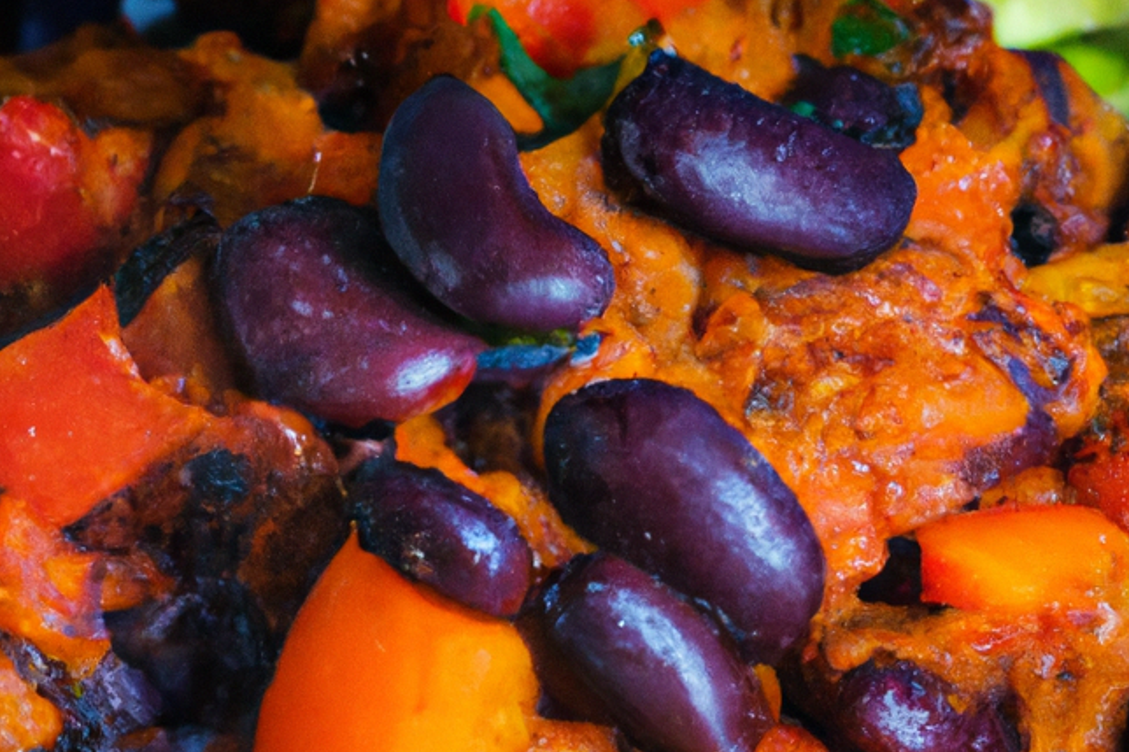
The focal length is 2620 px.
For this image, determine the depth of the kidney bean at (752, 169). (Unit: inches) 5.3 in
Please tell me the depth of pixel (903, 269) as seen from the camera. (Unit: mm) 146 mm
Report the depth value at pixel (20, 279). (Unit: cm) 14.8 cm
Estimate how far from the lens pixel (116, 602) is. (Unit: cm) 13.8 cm
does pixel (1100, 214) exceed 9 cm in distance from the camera Yes
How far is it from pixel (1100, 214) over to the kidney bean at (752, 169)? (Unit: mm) 35 mm
